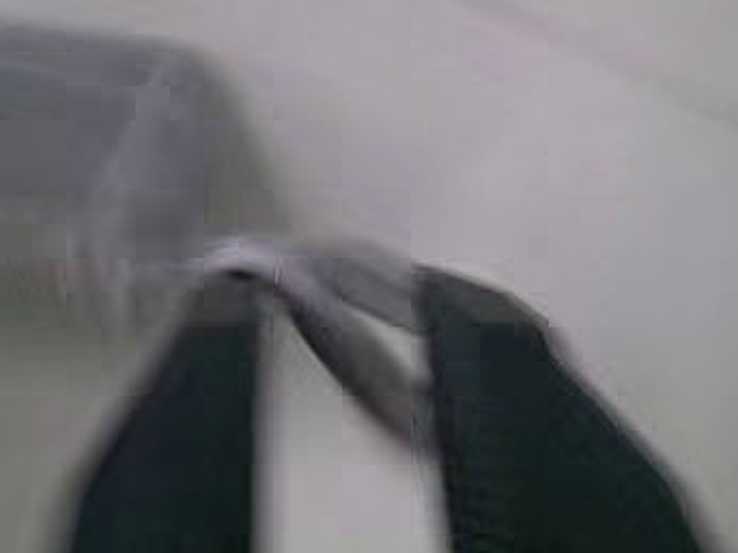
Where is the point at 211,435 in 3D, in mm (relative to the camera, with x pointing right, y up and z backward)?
(-12, -13, -67)

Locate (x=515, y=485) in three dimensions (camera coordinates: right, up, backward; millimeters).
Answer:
(11, -16, -67)

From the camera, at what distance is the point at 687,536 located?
0.223 ft

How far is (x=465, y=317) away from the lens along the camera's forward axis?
8.3 centimetres

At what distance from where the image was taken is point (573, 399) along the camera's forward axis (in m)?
0.076

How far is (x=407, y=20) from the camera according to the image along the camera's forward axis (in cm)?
25.3

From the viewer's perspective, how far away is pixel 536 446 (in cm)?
7.0

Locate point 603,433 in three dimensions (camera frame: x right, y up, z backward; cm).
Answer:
(1.9, -1.3, -7.3)

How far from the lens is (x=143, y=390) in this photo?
7.3cm

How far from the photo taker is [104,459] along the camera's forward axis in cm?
6.8

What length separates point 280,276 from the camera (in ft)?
0.307

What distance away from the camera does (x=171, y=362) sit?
0.244 feet
